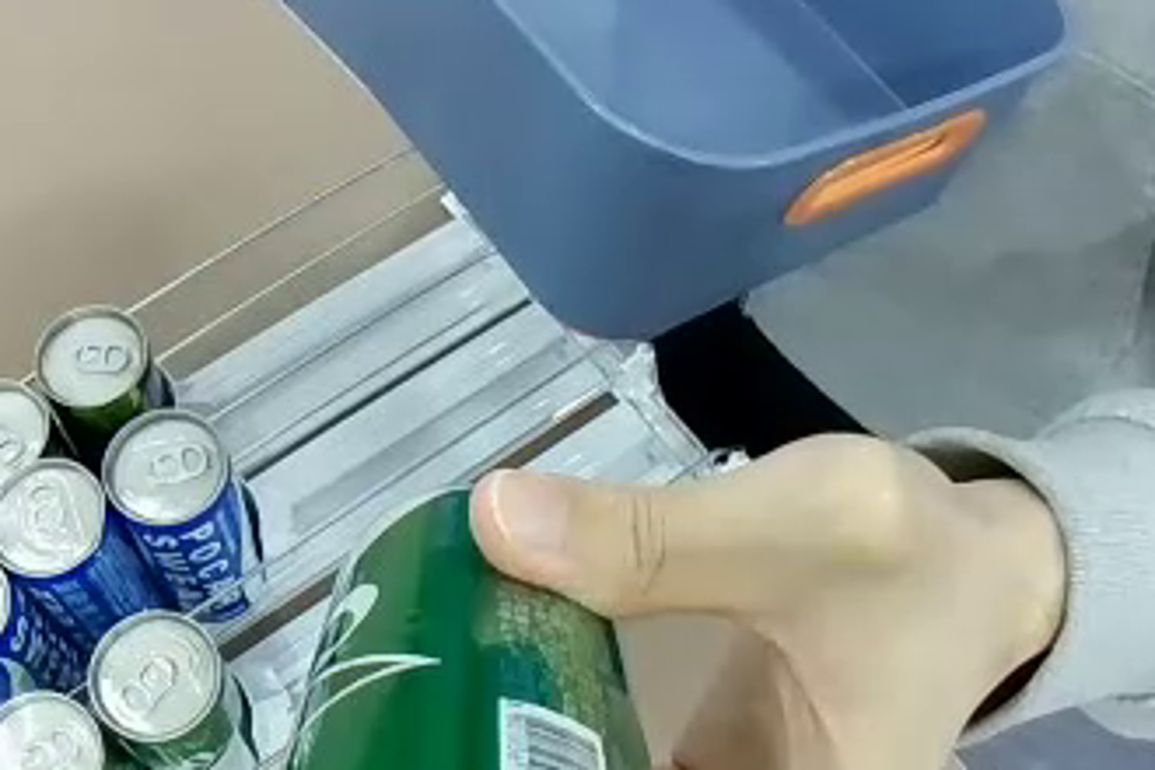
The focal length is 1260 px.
Query: How wide is the blue can at <173, 484> where the fingers would close on it? In cm, please. Tell me briefly.
Result: The span of the blue can at <173, 484> from edge to edge is 4.9 centimetres.
Query: the depth at the blue can at <173, 484>? In cm, please. Tell me briefly.
Result: Relative to the camera, the blue can at <173, 484> sits at a depth of 49.8 centimetres.
